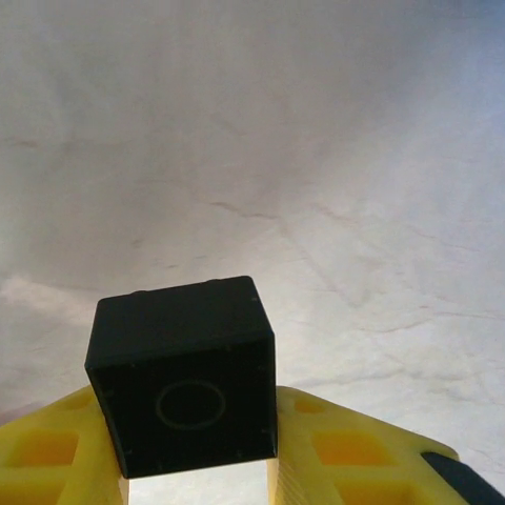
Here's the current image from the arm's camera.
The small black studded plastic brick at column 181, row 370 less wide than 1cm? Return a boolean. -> False
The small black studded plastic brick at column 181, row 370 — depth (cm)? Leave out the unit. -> 7.2
